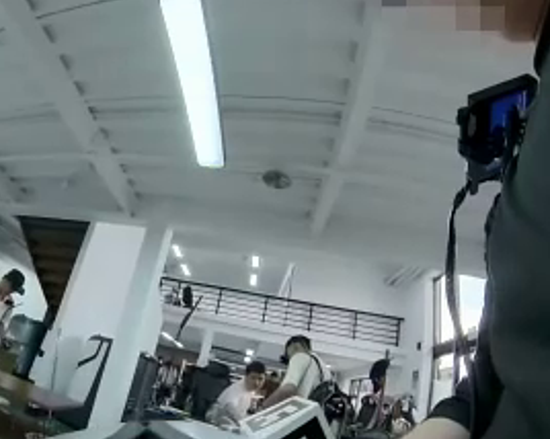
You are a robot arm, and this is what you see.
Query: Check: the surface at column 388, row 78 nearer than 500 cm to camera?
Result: yep
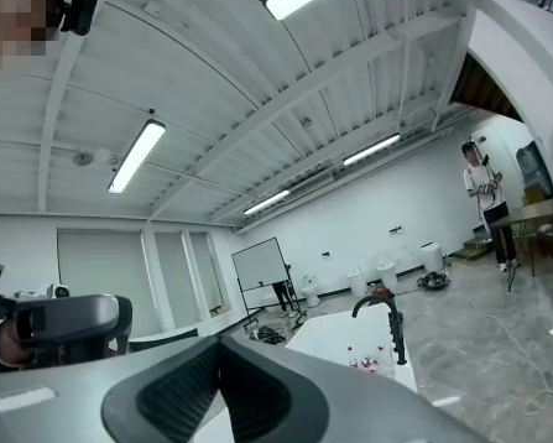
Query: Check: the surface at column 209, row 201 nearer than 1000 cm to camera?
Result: yep
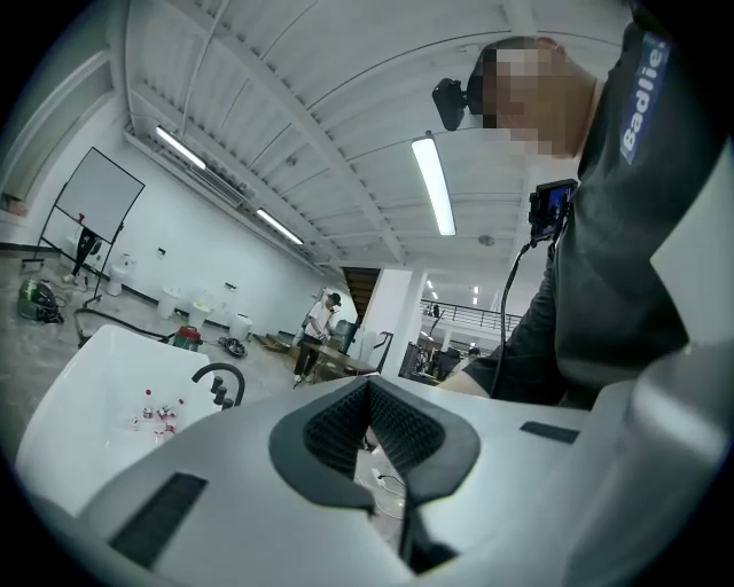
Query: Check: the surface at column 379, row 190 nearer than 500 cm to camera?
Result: yep
